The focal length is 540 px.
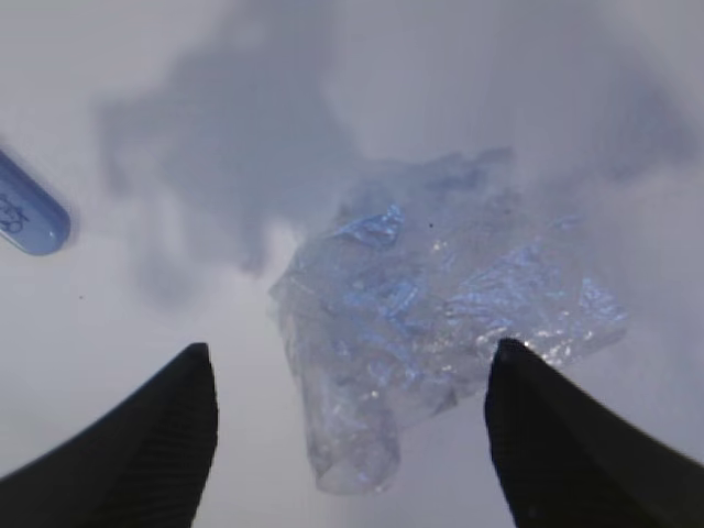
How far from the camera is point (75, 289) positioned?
6.42 inches

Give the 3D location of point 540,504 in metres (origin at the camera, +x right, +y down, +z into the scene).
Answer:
(0.032, 0.045, 0.093)

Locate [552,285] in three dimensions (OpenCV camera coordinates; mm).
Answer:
(62, 13, 168)

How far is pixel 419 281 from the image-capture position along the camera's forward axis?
0.166m

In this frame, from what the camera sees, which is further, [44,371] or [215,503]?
[215,503]

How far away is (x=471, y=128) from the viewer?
0.495 ft

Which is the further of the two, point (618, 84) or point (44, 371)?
point (44, 371)

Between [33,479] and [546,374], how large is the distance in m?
0.083

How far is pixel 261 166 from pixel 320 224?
0.078ft

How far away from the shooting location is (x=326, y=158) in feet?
0.499

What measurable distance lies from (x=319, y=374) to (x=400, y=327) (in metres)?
0.031

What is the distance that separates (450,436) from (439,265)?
0.064m

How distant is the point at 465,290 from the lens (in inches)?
6.61

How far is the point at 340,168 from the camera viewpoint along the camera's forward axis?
15.3 cm

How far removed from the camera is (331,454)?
18.8 cm

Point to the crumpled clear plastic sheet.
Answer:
[440, 298]

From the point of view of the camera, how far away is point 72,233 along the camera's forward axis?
15.7 centimetres

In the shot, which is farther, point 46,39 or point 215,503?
point 215,503
